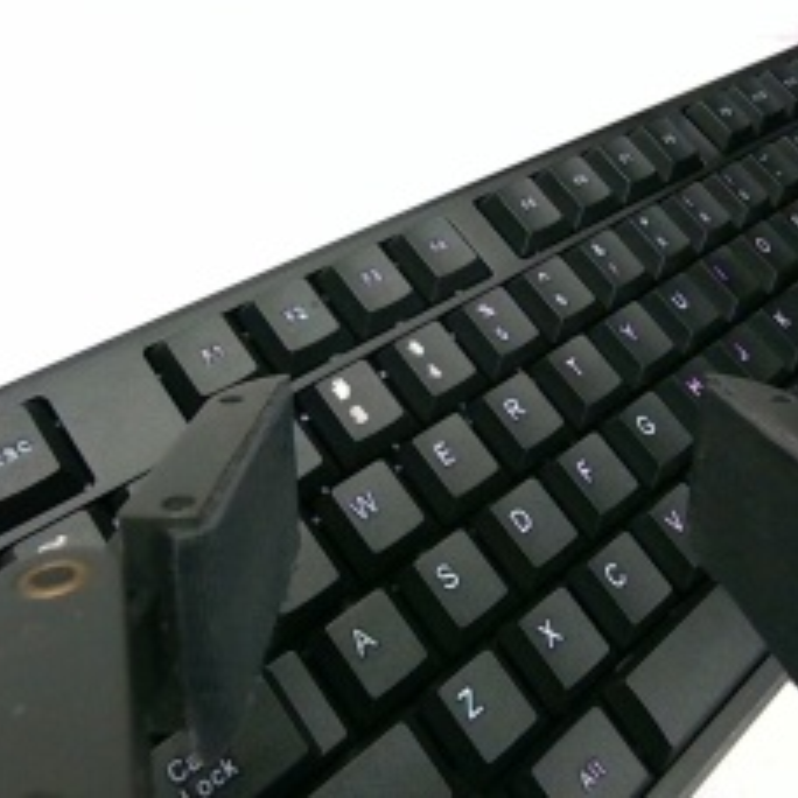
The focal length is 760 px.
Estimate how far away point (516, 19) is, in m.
0.261
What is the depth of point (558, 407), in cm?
16.4
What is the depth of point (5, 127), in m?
0.182
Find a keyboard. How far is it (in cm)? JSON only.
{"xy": [519, 656], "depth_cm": 13.5}
